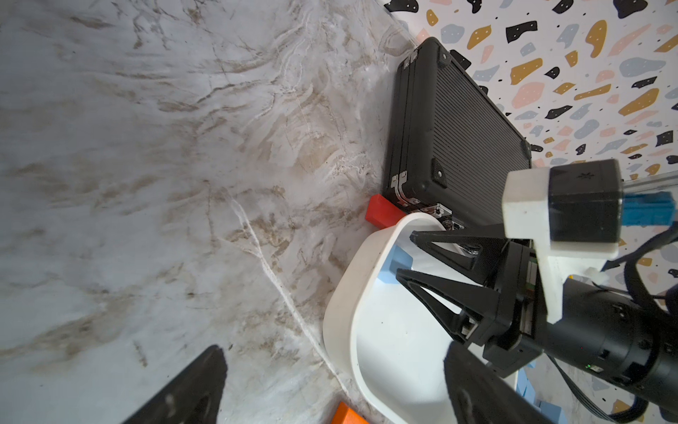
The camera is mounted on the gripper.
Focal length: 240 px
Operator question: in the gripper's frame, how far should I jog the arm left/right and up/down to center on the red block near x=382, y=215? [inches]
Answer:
right 2.1in; down 1.2in
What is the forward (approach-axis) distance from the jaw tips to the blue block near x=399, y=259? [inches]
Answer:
approx. 5.1in
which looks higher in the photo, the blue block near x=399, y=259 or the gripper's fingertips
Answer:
the blue block near x=399, y=259
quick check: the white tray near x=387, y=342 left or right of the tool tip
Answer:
right
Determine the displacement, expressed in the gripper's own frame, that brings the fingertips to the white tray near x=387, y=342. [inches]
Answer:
right 2.2in; down 5.5in; forward 4.4in
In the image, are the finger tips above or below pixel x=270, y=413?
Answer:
above
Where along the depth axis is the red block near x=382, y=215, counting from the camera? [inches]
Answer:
approx. 10.5in
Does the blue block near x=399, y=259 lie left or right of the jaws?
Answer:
right
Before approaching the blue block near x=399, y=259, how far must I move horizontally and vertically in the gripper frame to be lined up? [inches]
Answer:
right 2.5in; down 2.1in
